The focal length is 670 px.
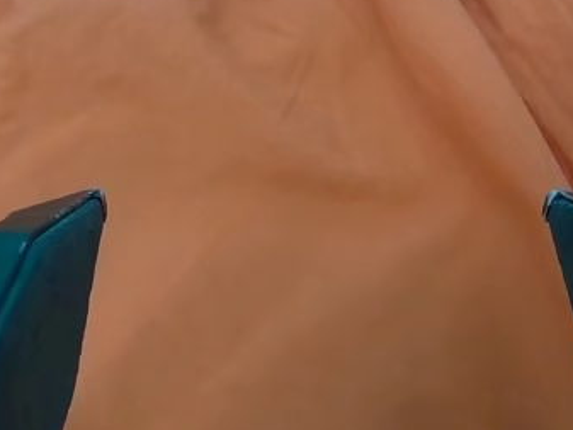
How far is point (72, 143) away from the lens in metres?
0.181

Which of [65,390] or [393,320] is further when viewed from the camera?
[393,320]

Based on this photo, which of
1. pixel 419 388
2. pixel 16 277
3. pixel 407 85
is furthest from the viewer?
pixel 407 85

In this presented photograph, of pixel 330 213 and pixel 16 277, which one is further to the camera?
pixel 330 213

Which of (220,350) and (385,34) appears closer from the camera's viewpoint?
(220,350)

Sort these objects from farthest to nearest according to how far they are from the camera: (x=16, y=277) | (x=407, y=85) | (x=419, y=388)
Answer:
1. (x=407, y=85)
2. (x=419, y=388)
3. (x=16, y=277)

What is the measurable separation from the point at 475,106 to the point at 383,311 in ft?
0.183

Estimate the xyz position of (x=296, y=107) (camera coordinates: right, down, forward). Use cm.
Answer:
(0.3, -2.9, 18.3)

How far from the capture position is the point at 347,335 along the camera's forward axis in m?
0.154

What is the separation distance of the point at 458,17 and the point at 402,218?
5.9 cm

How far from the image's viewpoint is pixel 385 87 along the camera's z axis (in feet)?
0.605

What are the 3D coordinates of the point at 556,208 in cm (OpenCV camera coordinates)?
(4.0, -0.1, 10.2)

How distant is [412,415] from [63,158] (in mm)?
110

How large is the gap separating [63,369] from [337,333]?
0.262 ft

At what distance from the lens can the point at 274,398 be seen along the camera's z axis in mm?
149

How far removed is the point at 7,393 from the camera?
0.221ft

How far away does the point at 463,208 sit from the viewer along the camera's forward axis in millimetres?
165

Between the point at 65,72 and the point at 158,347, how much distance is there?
0.280 ft

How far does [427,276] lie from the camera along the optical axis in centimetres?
15.8

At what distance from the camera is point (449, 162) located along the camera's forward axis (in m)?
0.171

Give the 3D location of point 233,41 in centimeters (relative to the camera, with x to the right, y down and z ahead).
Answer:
(-1.5, -5.0, 19.1)

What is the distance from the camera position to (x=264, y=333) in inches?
6.15

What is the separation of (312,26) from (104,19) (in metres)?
0.060
